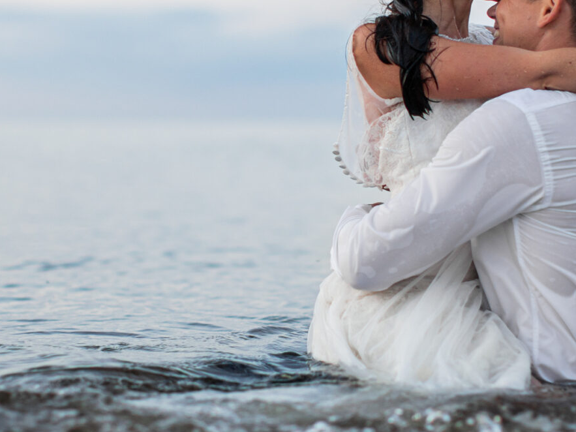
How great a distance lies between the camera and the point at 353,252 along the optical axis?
11.0 feet

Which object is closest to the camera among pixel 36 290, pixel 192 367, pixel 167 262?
pixel 192 367

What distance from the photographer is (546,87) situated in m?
3.16

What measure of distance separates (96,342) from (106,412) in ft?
6.50

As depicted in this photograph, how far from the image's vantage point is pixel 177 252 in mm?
9600

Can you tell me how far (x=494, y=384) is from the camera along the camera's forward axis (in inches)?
130

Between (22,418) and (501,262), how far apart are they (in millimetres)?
1778

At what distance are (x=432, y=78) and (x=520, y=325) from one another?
97 cm

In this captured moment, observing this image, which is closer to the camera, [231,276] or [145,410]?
[145,410]

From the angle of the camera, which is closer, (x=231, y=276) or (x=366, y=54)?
(x=366, y=54)

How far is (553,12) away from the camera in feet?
10.6

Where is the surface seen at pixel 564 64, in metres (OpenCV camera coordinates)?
(0.94, -0.51, 3.10)

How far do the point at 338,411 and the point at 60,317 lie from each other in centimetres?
328

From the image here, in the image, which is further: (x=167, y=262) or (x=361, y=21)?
(x=167, y=262)

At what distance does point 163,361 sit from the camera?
4544 mm

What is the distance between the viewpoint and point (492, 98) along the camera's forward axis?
3.21 metres

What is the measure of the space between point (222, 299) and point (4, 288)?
175cm

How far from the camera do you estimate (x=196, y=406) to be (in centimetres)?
332

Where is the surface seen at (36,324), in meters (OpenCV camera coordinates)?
(-1.55, 0.67, 5.73)

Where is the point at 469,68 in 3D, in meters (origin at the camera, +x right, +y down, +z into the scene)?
(0.65, -0.53, 3.30)

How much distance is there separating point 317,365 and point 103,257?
5.60m

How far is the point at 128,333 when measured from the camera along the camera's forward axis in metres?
5.54

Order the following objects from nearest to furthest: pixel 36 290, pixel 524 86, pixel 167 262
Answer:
pixel 524 86
pixel 36 290
pixel 167 262
